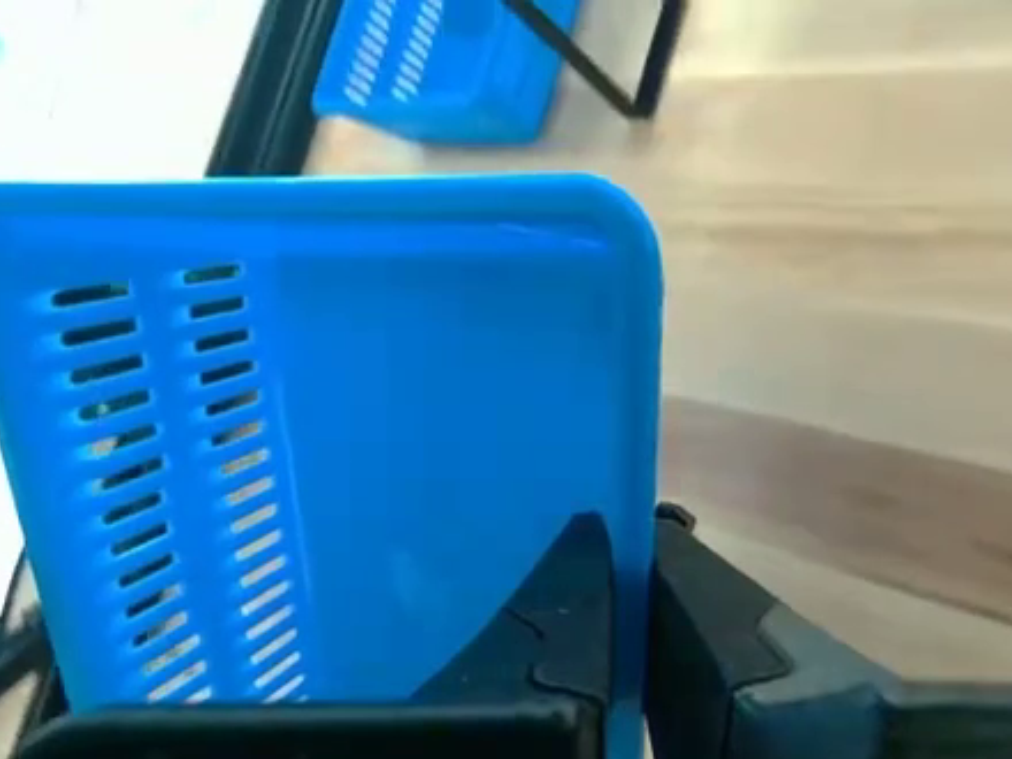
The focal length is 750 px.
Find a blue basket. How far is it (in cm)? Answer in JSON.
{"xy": [438, 72], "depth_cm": 41.2}
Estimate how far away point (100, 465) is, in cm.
14.3
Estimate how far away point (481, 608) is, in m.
0.169
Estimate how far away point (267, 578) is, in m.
0.175
